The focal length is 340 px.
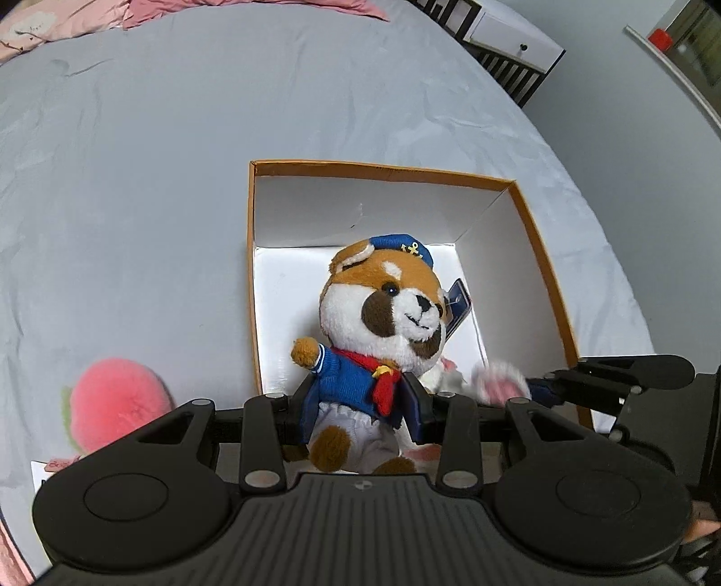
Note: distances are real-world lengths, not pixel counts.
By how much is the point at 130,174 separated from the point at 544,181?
63.5 centimetres

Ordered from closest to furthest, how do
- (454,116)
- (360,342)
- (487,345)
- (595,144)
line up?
(360,342), (487,345), (454,116), (595,144)

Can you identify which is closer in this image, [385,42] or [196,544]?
[196,544]

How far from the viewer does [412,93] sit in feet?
1.645

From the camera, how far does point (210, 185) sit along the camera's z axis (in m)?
0.316

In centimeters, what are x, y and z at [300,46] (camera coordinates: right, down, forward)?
(-11.6, -46.2, 48.1)

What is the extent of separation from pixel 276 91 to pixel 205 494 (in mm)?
498

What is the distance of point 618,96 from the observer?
32.44 inches

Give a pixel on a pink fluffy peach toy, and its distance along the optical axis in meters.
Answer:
(116, 401), 0.167 meters

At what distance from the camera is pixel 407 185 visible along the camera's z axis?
0.827 ft

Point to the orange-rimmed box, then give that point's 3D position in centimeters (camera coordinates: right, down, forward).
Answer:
(541, 252), at (14.8, -3.8, 25.0)

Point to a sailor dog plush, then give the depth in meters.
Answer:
[382, 328], 0.147 meters

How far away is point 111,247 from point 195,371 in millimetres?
157

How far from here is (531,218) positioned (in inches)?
10.11

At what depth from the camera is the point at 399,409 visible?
0.135m

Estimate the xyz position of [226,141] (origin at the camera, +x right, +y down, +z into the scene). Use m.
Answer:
(-0.164, -0.186, 0.345)

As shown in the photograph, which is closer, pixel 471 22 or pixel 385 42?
pixel 385 42

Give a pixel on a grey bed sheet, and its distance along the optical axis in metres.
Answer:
(135, 180), 0.292 metres

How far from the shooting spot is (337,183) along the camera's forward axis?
237 millimetres

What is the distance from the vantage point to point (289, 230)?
0.287m
